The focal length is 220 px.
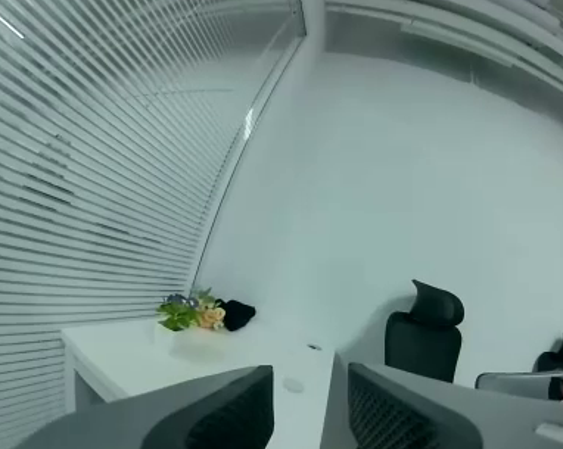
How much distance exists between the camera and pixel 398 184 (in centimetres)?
105.6

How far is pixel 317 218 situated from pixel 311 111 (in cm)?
70.6

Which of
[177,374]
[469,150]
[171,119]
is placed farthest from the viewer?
[469,150]

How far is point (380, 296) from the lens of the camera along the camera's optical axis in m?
0.93

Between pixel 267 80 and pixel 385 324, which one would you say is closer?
pixel 385 324

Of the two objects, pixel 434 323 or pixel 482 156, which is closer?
pixel 434 323

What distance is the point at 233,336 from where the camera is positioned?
2.422ft

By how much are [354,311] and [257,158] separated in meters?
0.94

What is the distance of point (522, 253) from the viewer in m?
0.77

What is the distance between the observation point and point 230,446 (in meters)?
0.06

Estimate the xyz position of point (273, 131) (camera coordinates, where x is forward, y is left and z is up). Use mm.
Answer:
(1210, 52, 512)

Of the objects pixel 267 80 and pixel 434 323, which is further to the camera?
pixel 267 80

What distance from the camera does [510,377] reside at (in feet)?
0.32

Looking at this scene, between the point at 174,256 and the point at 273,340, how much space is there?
494 mm

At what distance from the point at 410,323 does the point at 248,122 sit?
1.10 meters

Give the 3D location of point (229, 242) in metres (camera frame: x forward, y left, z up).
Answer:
(1.182, 0.279, -0.091)

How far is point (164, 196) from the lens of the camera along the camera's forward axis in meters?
0.69

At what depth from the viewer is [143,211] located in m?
0.63

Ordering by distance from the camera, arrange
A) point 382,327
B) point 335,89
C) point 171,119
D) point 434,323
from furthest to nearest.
point 335,89 > point 382,327 > point 434,323 > point 171,119

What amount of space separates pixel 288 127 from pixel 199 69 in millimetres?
738

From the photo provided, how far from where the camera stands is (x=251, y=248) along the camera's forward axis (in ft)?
3.81

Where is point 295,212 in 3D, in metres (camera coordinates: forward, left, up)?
(1.153, -0.071, 0.062)

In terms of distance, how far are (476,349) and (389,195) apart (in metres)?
0.91
